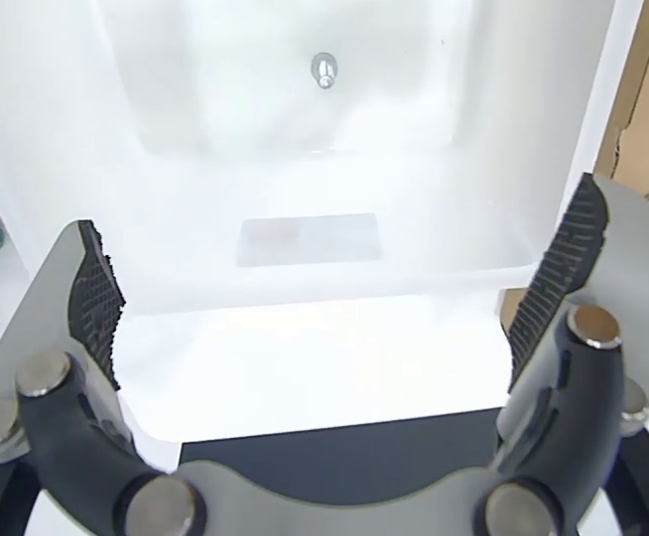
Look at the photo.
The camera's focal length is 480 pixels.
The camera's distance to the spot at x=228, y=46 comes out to 21.0 centimeters.
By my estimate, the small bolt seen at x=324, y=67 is 21.5 centimeters from the camera.
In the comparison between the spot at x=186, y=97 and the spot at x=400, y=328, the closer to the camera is the spot at x=186, y=97.
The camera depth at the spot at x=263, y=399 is 40.3 centimeters.
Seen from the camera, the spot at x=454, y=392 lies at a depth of 41.3 centimeters.
